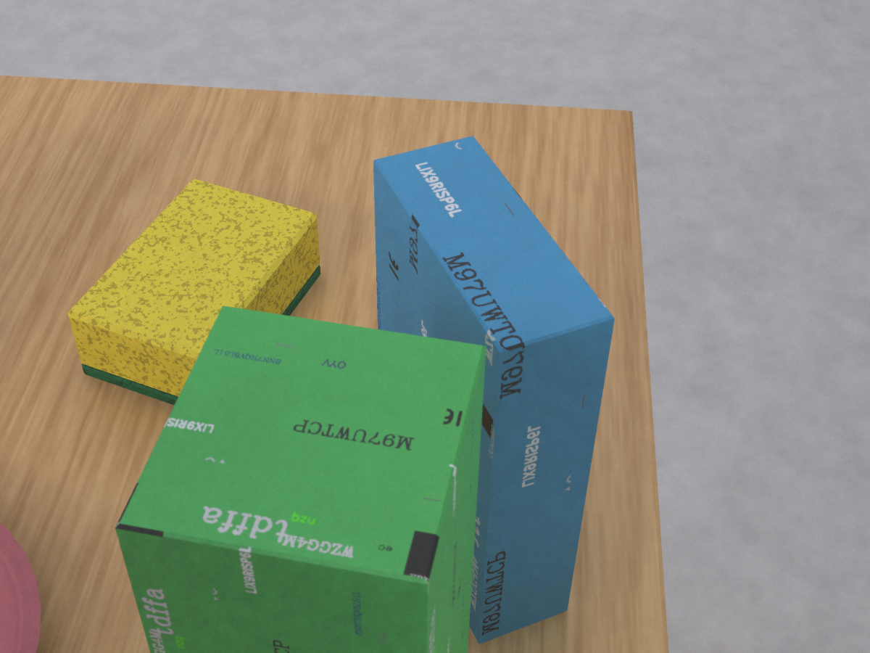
> How far away does the sponge at [191, 284] sit from the point where this was shot?
53.5 cm.
> In terms of distance from the camera, does the box at [536, 363] exceed the spot at pixel [97, 107]? True or false?
False.
> Not the pixel distance, the real one: how far is the sponge at [191, 284] from the box at [536, 363]?
23.0 cm.
> Could you estimate how far the spot at pixel [760, 129] is from the camera?
204.2 cm.
